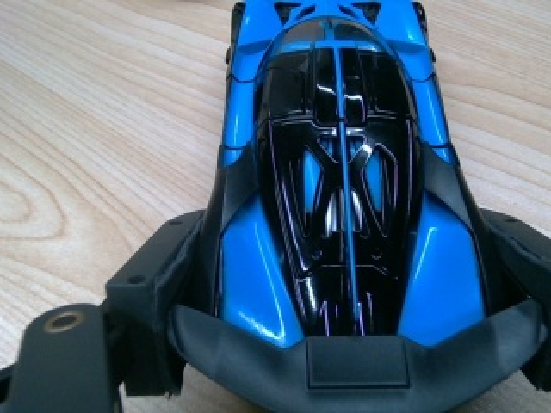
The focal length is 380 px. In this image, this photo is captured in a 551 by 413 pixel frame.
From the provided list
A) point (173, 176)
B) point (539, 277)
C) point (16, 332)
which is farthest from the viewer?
point (173, 176)

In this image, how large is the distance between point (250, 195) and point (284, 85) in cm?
2.7

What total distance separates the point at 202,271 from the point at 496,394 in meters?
0.07

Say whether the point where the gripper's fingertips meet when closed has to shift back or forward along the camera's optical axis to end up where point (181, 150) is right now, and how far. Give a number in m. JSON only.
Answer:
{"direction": "forward", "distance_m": 0.022}

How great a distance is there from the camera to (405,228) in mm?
71

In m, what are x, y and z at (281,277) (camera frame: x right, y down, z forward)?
(0.001, 0.013, 0.069)

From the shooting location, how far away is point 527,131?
0.13m

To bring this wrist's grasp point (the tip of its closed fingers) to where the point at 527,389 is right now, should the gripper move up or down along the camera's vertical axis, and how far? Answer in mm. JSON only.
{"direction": "down", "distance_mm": 34}

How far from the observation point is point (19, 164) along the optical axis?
5.28 inches

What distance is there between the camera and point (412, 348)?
57mm

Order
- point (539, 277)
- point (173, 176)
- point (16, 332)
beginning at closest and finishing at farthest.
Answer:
point (539, 277) < point (16, 332) < point (173, 176)

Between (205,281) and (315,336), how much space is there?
0.02 metres

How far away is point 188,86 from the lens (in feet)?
0.49

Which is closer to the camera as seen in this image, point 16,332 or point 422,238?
point 422,238

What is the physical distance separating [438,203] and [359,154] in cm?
1.9

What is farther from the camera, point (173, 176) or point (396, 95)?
point (173, 176)

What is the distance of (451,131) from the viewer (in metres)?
0.13

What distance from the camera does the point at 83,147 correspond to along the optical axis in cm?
13.6

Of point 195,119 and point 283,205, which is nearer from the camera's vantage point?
point 283,205

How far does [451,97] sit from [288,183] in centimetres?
9.8

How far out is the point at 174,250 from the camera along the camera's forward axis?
0.07m

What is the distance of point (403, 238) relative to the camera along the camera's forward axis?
0.07 m

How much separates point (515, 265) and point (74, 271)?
4.46 inches

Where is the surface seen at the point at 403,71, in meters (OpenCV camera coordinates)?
(0.031, -0.033, 0.089)

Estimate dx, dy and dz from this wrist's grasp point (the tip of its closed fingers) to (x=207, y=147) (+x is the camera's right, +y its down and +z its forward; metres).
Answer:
(-0.042, -0.027, 0.022)

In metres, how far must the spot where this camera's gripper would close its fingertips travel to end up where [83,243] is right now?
0.08

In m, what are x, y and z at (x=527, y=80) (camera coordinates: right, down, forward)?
(0.100, -0.050, 0.140)
